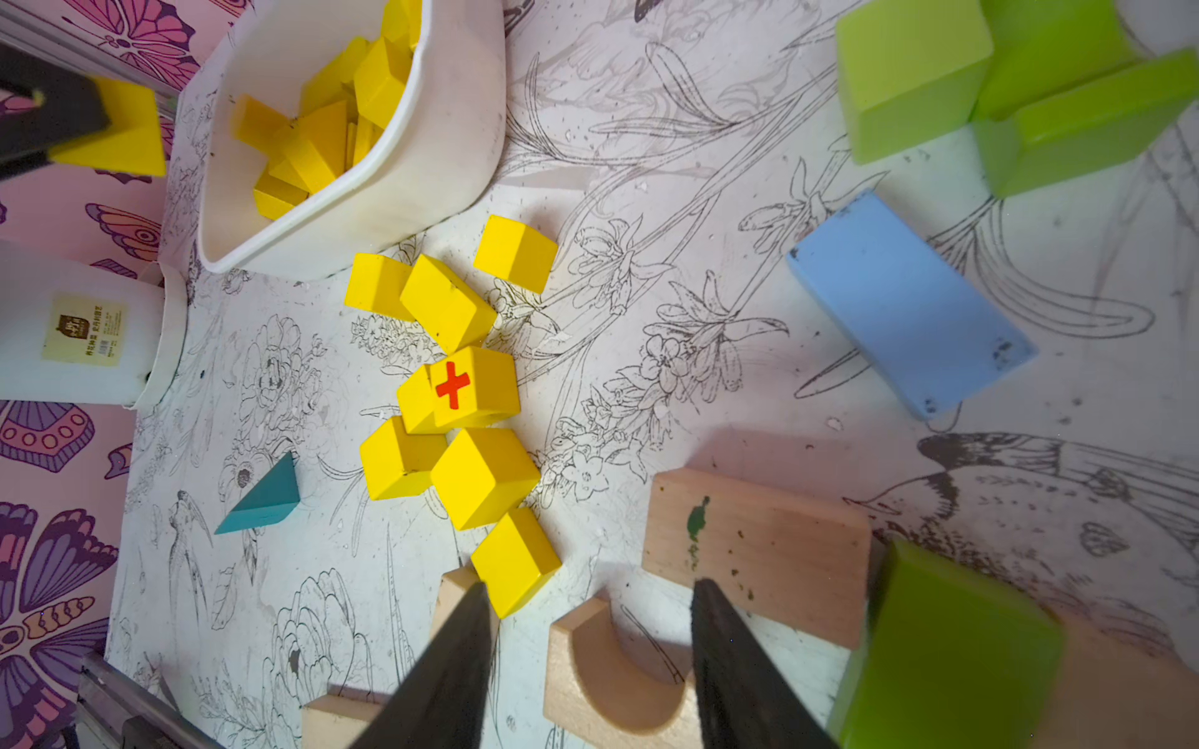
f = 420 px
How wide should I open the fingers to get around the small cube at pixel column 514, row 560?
34mm wide.
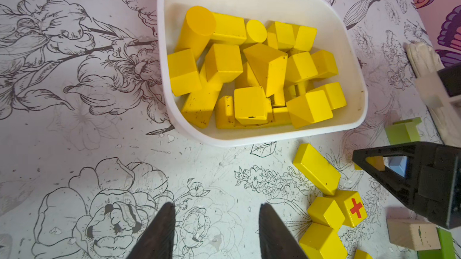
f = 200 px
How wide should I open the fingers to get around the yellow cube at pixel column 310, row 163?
35mm wide.
